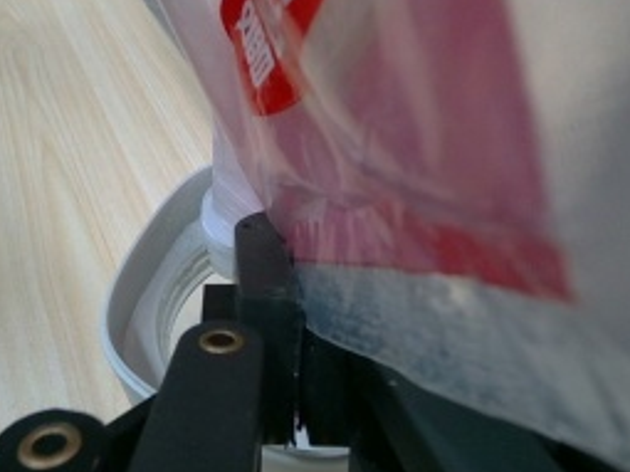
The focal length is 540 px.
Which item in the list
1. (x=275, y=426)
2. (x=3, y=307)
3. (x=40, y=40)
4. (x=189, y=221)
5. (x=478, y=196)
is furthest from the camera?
(x=40, y=40)

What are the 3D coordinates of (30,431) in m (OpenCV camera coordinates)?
(-0.031, 0.022, 0.055)

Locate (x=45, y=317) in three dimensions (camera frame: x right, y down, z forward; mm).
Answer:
(-120, 37, 225)

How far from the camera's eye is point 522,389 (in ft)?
0.219

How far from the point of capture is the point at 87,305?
0.231m

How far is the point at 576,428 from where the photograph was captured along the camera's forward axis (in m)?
0.065

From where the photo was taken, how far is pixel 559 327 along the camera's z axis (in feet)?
0.207

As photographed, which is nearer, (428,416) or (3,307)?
(428,416)

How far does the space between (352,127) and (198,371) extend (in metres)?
0.036

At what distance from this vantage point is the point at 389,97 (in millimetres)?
63

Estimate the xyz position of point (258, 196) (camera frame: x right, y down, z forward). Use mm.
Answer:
(-12, -8, 109)

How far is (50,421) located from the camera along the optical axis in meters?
0.057

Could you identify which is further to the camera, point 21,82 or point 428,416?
point 21,82

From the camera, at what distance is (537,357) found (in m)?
0.065

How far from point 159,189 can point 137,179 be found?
1.5 centimetres

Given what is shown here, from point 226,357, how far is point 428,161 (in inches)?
1.37

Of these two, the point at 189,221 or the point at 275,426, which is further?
the point at 189,221

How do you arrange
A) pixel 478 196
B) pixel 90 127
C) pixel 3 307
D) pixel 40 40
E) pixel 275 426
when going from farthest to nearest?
pixel 40 40 → pixel 90 127 → pixel 3 307 → pixel 275 426 → pixel 478 196

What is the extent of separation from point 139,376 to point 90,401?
13.8 cm

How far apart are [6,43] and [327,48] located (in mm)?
368

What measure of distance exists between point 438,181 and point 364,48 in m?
0.017

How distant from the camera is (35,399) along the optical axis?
0.204 m

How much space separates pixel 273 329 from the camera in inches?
3.24
